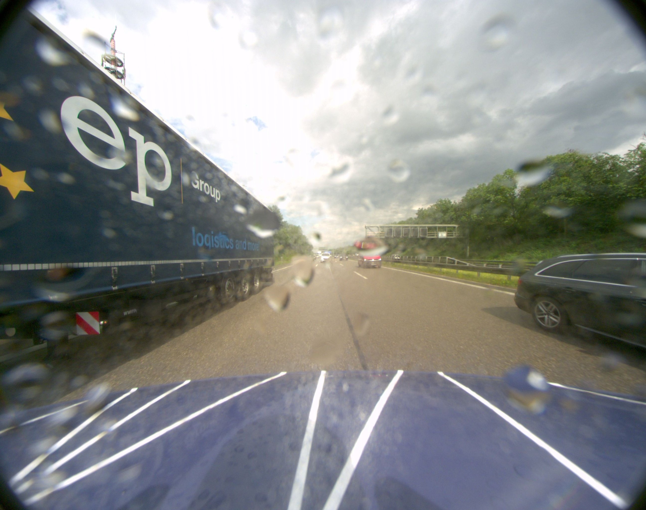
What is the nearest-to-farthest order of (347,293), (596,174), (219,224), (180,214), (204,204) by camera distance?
(180,214) < (204,204) < (219,224) < (347,293) < (596,174)

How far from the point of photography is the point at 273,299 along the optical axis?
343 inches

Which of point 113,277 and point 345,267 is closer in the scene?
point 113,277

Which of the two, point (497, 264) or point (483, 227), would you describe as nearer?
point (497, 264)

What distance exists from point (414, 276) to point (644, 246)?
31041mm

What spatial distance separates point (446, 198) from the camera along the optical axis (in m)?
69.0

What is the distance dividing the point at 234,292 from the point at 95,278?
439 cm

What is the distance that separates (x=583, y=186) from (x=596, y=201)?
9.36 feet

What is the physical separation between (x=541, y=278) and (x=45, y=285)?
7.23 m

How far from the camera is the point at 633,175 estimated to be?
28.4m

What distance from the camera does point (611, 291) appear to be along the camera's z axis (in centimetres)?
326

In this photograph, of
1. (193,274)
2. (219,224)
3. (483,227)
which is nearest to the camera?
(193,274)

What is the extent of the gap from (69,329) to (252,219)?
6699 mm

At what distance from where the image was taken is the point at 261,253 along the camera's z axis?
988 cm

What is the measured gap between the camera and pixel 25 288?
2103 mm

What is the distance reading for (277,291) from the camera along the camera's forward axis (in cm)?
1055

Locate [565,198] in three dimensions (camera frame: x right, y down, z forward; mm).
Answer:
(36016, -8752, 33908)

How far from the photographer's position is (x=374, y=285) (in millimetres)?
11729

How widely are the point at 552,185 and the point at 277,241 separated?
6690 cm

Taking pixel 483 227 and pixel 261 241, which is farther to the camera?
pixel 483 227

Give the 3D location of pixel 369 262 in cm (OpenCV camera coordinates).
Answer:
(499, 51, 2472)

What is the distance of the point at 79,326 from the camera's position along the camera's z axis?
2.86 metres

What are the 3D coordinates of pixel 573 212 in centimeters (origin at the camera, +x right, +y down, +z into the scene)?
(4140, -753, 3761)
